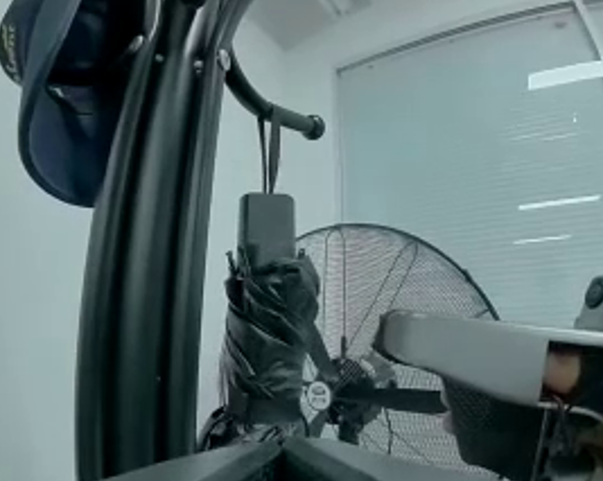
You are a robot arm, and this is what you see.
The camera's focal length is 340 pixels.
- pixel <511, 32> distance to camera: 1.217 metres
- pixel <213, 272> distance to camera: 1.160 metres
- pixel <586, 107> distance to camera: 1.022 metres
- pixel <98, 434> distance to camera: 0.117 metres
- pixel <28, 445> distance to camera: 0.579 metres
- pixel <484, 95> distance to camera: 1.244 metres
